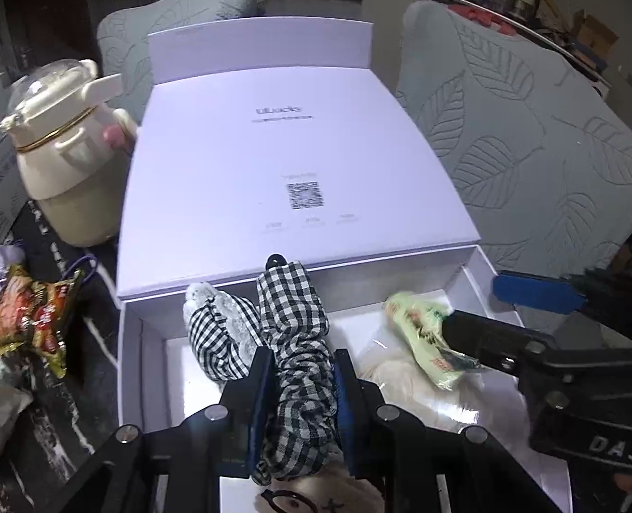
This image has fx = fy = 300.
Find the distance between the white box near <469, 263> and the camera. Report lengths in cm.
about 18.7 cm
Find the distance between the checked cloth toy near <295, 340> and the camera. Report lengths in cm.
about 11.4 cm
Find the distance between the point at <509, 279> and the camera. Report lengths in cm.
about 14.6 cm
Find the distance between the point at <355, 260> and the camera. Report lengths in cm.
about 15.8 cm
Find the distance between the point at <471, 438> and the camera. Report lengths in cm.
about 6.1 cm
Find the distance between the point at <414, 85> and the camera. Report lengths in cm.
about 33.7 cm
